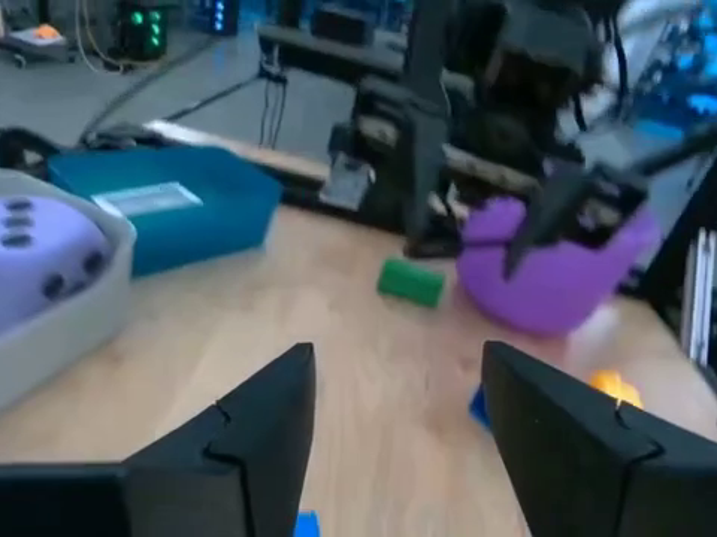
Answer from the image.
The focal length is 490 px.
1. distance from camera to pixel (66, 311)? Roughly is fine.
approx. 29 cm
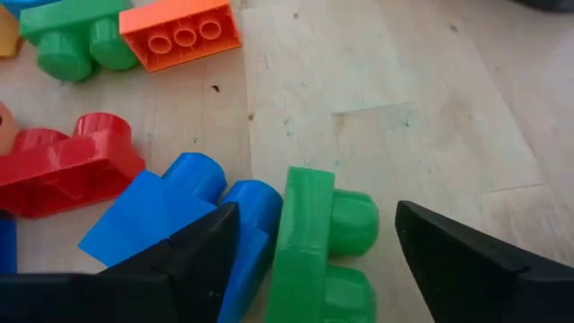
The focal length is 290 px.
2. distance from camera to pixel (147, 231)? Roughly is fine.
approx. 10 cm
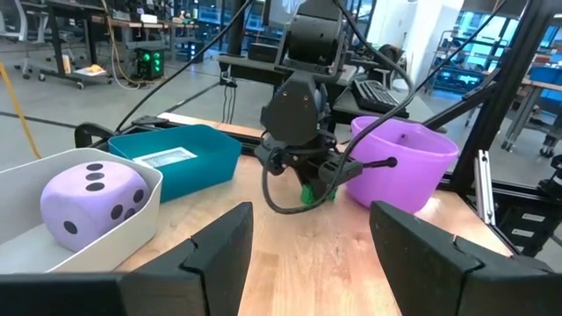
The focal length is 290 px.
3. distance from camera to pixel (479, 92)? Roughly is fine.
approx. 54 cm
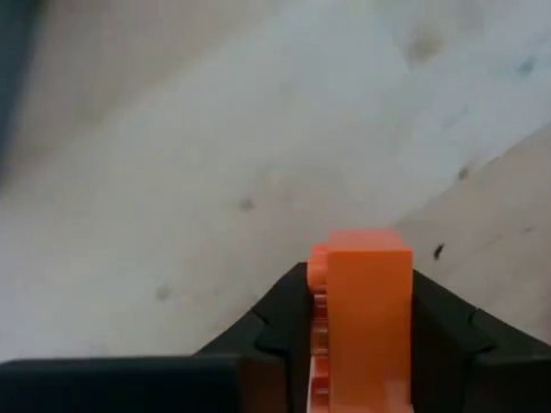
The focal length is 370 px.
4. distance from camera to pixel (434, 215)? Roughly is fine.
approx. 14 cm
